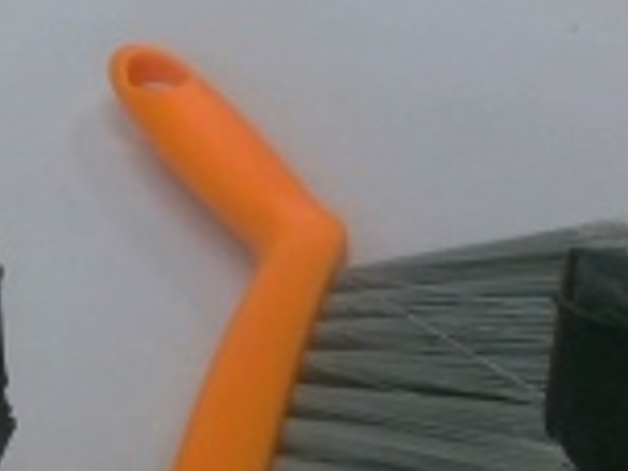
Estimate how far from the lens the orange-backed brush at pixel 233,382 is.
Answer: 17.2 cm
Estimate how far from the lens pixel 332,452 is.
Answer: 16.7 cm
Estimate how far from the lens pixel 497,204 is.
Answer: 22.5 cm
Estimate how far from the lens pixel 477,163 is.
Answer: 23.8 cm
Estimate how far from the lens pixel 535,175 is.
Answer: 23.5 cm
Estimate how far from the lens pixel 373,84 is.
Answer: 26.9 cm
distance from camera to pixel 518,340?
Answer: 18.9 cm
